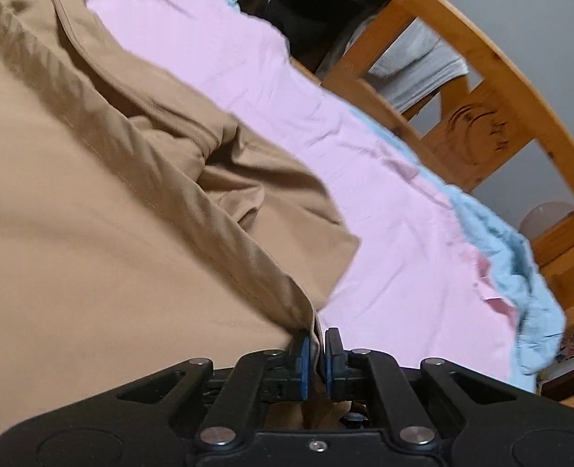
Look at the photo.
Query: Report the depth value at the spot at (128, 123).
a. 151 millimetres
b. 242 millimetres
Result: a.
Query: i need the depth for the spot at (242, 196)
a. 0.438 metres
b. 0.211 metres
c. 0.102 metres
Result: b.
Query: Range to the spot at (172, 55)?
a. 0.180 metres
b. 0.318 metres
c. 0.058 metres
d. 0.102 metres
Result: b.
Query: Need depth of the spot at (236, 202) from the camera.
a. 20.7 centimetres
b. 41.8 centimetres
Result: a.
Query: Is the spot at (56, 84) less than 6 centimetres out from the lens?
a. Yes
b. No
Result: b.
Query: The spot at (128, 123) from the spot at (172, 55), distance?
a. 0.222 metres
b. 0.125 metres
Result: a.
